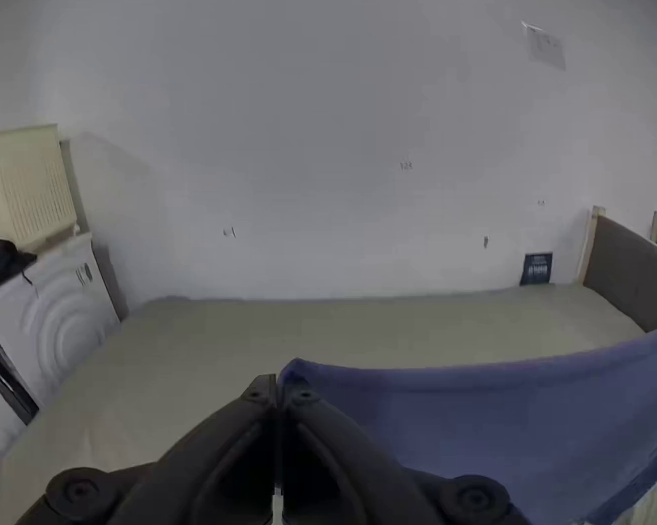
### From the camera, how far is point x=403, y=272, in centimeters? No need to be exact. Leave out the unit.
108

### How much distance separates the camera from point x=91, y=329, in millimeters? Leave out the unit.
833

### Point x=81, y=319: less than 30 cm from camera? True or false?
false

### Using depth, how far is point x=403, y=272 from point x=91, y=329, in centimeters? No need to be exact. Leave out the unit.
126

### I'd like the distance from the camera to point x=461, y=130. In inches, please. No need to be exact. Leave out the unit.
34

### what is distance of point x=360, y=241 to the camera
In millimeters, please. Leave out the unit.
1024

